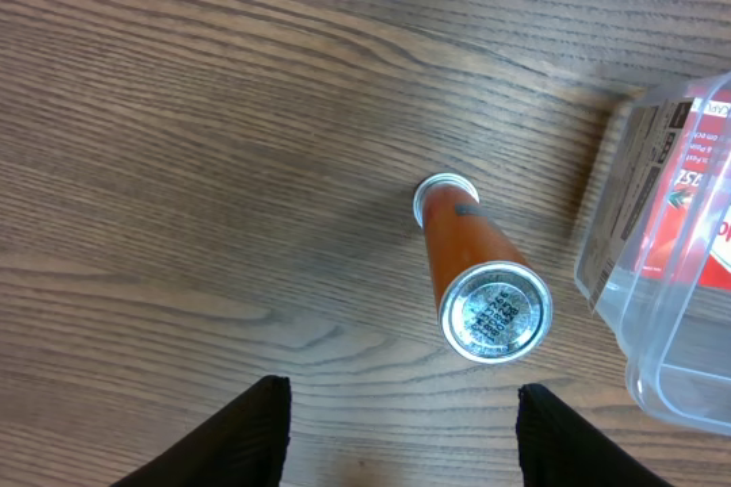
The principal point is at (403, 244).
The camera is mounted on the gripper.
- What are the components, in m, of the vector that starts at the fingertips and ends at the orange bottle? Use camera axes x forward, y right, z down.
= (0.018, 0.024, -0.020)
